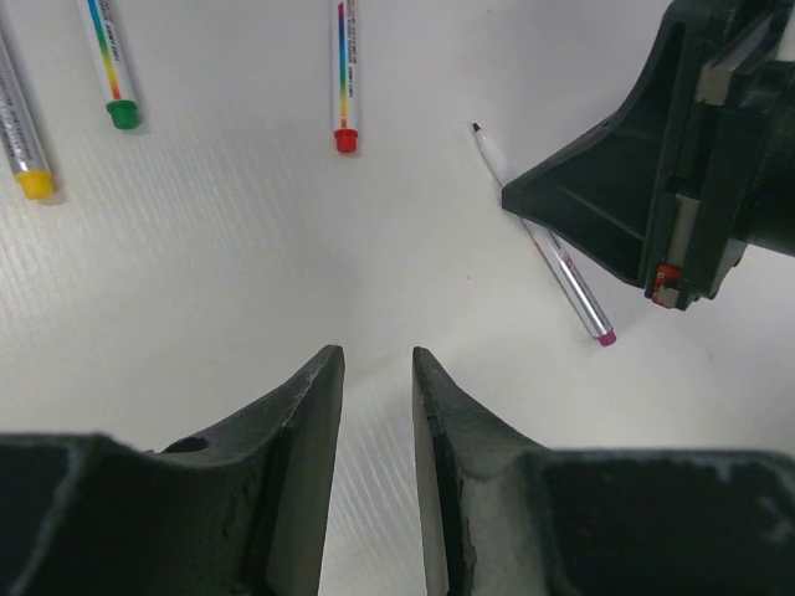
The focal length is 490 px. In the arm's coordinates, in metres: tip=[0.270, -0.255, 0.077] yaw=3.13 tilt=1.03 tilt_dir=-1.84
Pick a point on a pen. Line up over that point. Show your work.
Pen: at (550, 247)
Spot straight below the gripper: (341, 359)
Error right in the image ≈ 0.108 m
Error up in the image ≈ 0.056 m
Image right, in the arm's axes = (cos(yaw), sin(yaw)) = (cos(3.13), sin(3.13)) = (-1.000, 0.012)
Image up, in the arm's axes = (-sin(yaw), cos(yaw)) = (-0.012, -1.000)
Move = error right * image right + error up * image up = 0.108 * (-1.000, 0.012) + 0.056 * (-0.012, -1.000) = (-0.109, -0.055) m
New position = tip + move = (0.270, -0.255) + (-0.109, -0.055) = (0.161, -0.310) m
Length of the move = sqrt((-0.109)^2 + (-0.055)^2) = 0.122 m
Already lined up (within 0.02 m)? 0.122 >= 0.02, so no
